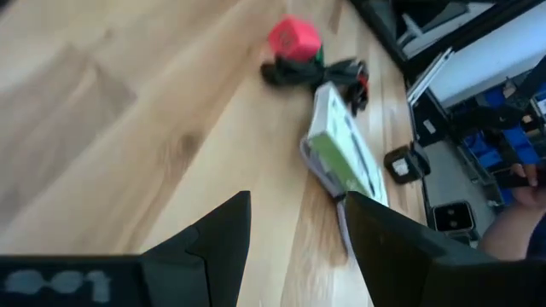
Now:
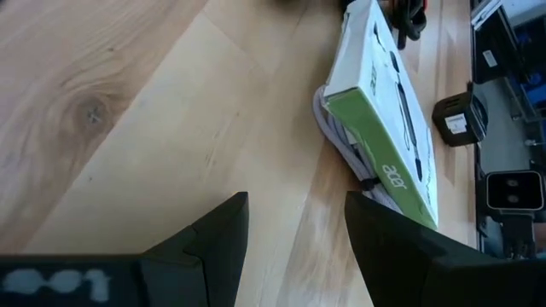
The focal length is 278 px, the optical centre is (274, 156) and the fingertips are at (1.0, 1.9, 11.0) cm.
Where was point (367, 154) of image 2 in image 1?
[336, 176]
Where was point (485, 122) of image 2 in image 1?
[425, 168]
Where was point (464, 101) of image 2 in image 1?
[403, 150]
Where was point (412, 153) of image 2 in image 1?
[365, 177]
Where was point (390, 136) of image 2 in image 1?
[347, 160]
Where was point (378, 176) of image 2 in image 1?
[344, 191]
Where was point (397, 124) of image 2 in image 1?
[353, 157]
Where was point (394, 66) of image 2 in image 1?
[348, 124]
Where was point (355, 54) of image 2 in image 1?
[323, 114]
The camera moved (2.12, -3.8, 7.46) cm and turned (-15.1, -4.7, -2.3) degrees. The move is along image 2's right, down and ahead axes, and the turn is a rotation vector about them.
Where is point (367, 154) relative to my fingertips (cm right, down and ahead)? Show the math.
In image 1: (336, 176)
Lens distortion: small
Without the rotation = (336, 176) rotated by (15.1, 4.7, 2.3) degrees = (362, 105)
Shift in y = 105 - 154 = -49 px
Pixels from centre = 105 - 156 = -51 px
Depth = (focal length * move down - pixels from centre * move ahead) / shift = (278 * (-3.8) - (-51) * 7.46) / (-49) = (-1056.4 - (-380.46)) / (-49) = -675.94 / (-49) = 13.8 cm
Right of the camera = (x - centre x) * depth / focal length = (367 - 274) * 13.8 / 278 = 4.6 cm
Down from the camera = (y - centre y) * depth / focal length = (154 - 156) * 13.8 / 278 = -0.1 cm
From the fingertips = (right, down, depth) - fingertips = (4.6, -0.1, 13.8) - (1.0, 1.9, 11.0) = (3.6, -2.0, 2.8) cm
Would the fingertips close on that exact spot? no
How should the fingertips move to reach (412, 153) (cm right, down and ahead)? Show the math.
In image 1: (365, 177)
Lens distortion: small
Without the rotation = (365, 177) rotated by (15.1, 4.7, 2.3) degrees = (393, 107)
Shift in y = 107 - 153 = -46 px
Pixels from centre = 107 - 156 = -49 px
Depth = (focal length * move down - pixels from centre * move ahead) / shift = (278 * (-3.8) - (-49) * 7.46) / (-46) = (-1056.4 - (-365.54)) / (-46) = -690.86 / (-46) = 15.0 cm
Right of the camera = (x - centre x) * depth / focal length = (412 - 274) * 15.0 / 278 = 7.4 cm
Down from the camera = (y - centre y) * depth / focal length = (153 - 156) * 15.0 / 278 = -0.2 cm
From the fingertips = (right, down, depth) - fingertips = (7.4, -0.2, 15.0) - (1.0, 1.9, 11.0) = (6.4, -2.1, 4.0) cm
Would the fingertips close on that exact spot? no
